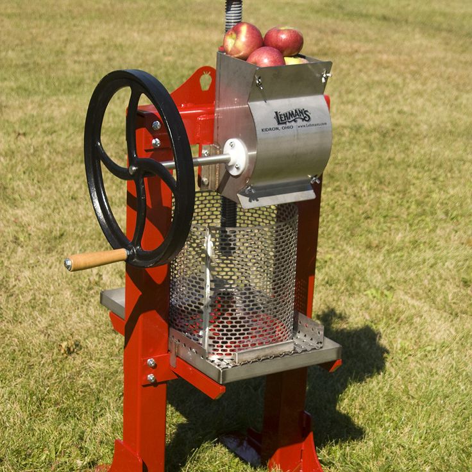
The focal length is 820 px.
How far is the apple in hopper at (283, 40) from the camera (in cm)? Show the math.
Edge pixels: (263, 41), (303, 41)
Actual size ≈ 13.4 cm
Size in the image = 303 - 263 = 40 px
Depth = focal length · actual size / size in the image = 820 · 13.4 / 40 = 274.7 cm
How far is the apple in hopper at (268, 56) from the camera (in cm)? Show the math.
Edge pixels: (246, 60), (283, 58)
Actual size ≈ 12.0 cm
Size in the image = √((283 - 246)² + (60 - 58)²) = 37 px
Depth = focal length · actual size / size in the image = 820 · 12.0 / 37 = 265.9 cm
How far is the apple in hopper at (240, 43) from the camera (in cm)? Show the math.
Edge pixels: (223, 40), (263, 40)
Actual size ≈ 13.2 cm
Size in the image = 263 - 223 = 40 px
Depth = focal length · actual size / size in the image = 820 · 13.2 / 40 = 270.6 cm
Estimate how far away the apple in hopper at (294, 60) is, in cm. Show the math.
Edge pixels: (284, 61), (307, 60)
Actual size ≈ 7.7 cm
Size in the image = √((307 - 284)² + (61 - 60)²) = 23 px
Depth = focal length · actual size / size in the image = 820 · 7.7 / 23 = 274.5 cm
